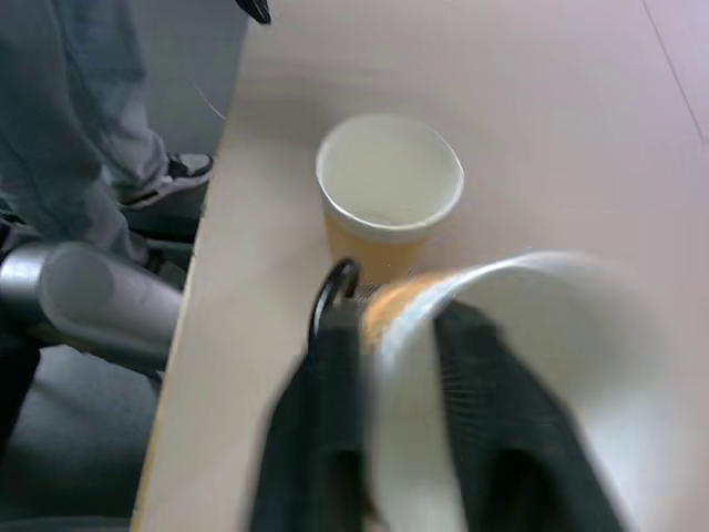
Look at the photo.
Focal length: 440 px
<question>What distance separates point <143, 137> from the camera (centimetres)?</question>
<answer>About 93.5 centimetres.</answer>
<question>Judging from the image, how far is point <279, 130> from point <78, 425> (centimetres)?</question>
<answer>About 81.2 centimetres.</answer>
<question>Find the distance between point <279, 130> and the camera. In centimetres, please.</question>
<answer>About 32.8 centimetres.</answer>
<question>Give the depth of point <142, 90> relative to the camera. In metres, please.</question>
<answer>About 0.852 metres.</answer>
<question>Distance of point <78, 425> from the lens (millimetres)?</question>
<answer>About 842 millimetres.</answer>
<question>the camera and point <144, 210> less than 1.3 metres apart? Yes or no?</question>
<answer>Yes.</answer>
